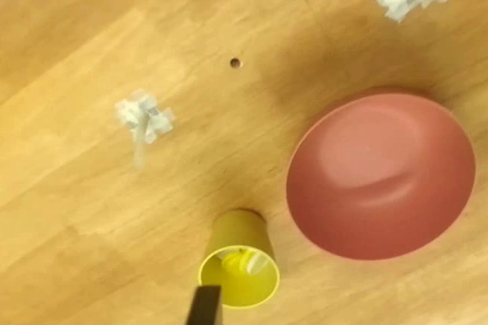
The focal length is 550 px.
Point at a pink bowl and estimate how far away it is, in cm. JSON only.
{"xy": [382, 179], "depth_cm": 54.8}
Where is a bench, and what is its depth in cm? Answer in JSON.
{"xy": [7, 154], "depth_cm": 53.9}
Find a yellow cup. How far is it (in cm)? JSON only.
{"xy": [240, 230], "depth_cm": 53.1}
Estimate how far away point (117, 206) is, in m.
0.57
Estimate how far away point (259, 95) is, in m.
0.51
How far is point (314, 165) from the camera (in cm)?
53.1
